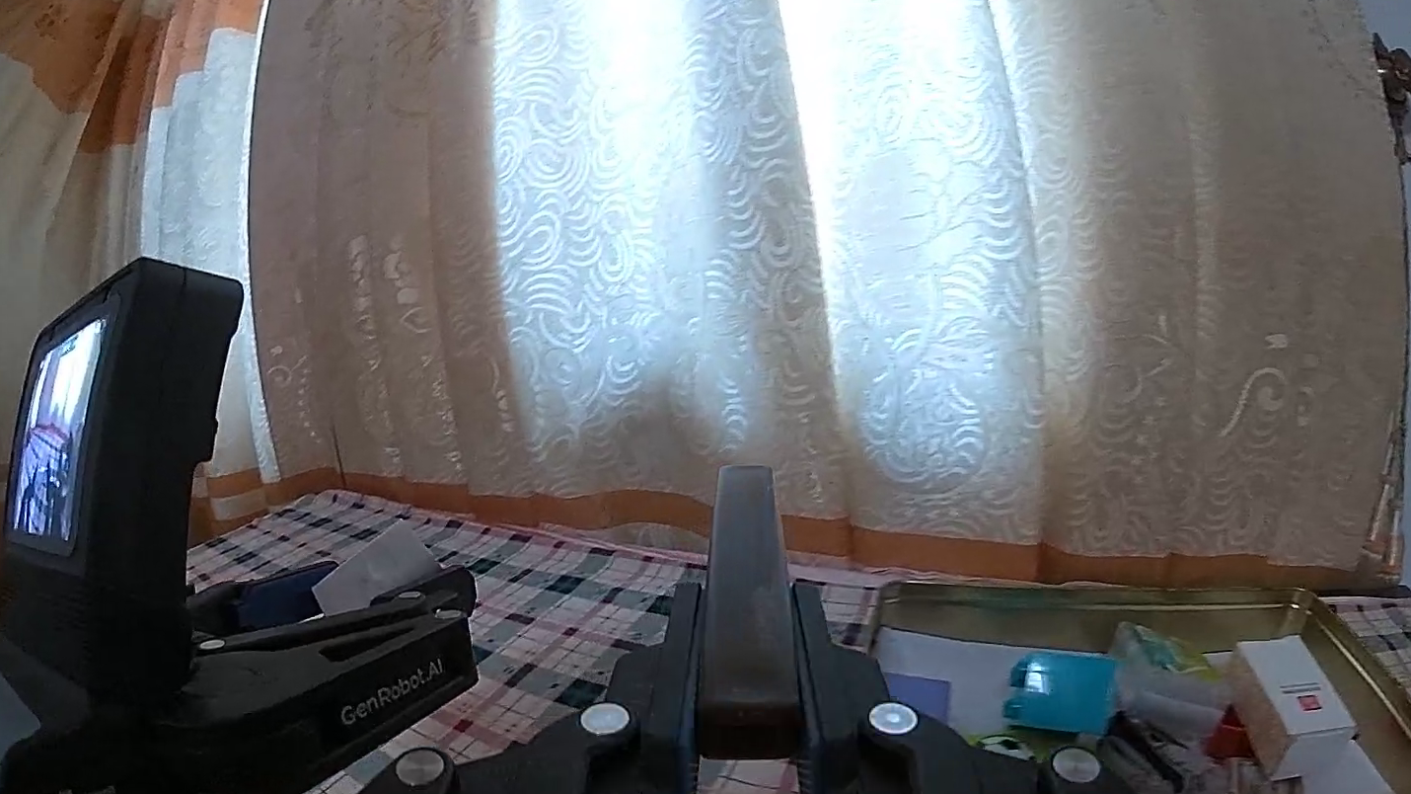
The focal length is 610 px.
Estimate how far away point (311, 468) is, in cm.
62.9
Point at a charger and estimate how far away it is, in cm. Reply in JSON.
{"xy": [379, 560], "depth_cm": 18.6}
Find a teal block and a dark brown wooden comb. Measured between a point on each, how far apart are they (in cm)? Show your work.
Teal block: pixel (1060, 683), depth ≈ 20.5 cm
Dark brown wooden comb: pixel (746, 555), depth ≈ 11.6 cm
Difference in the image plane ≈ 14.7 cm
Depth difference = 20.5 - 11.6 = 8.9 cm
Distance = √(difference in the image plane² + depth difference²) = √(14.7² + 8.9²) = 17.2 cm
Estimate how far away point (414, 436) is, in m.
0.561
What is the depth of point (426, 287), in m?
0.508
